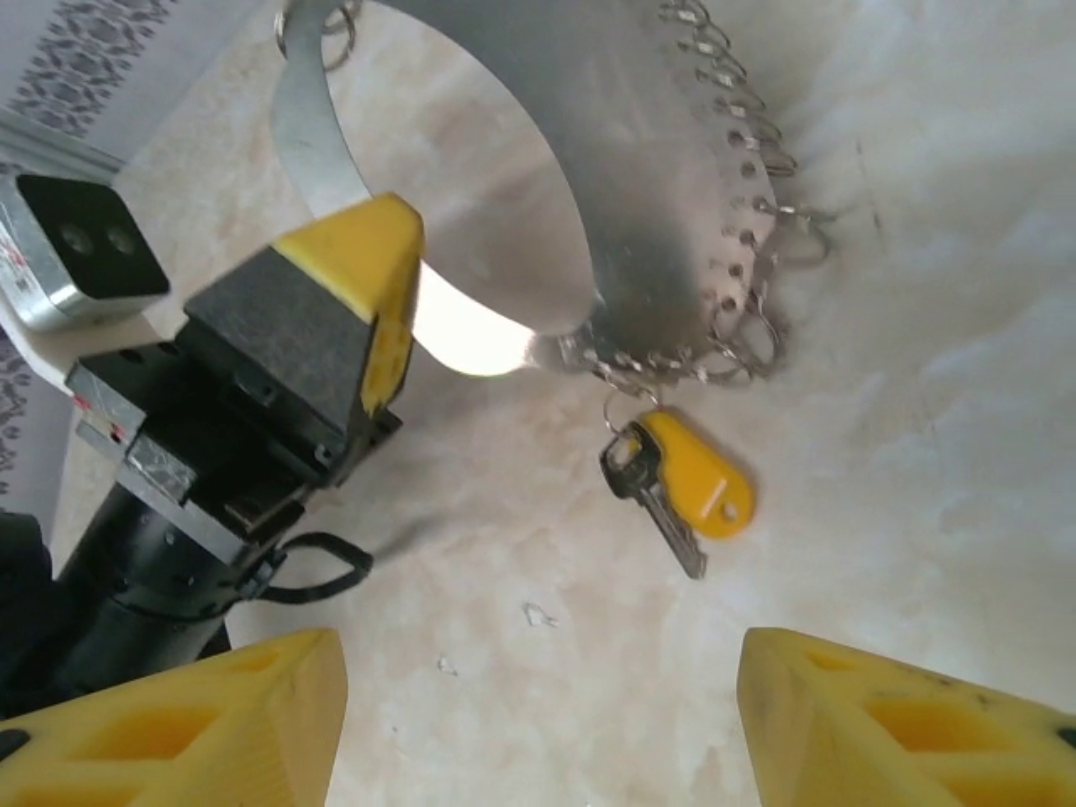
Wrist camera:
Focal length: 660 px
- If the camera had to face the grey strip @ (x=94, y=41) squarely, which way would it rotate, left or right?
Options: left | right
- left
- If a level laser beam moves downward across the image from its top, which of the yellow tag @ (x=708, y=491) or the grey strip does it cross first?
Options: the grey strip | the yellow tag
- the grey strip
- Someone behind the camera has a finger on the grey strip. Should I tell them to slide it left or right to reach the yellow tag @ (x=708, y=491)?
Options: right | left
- right
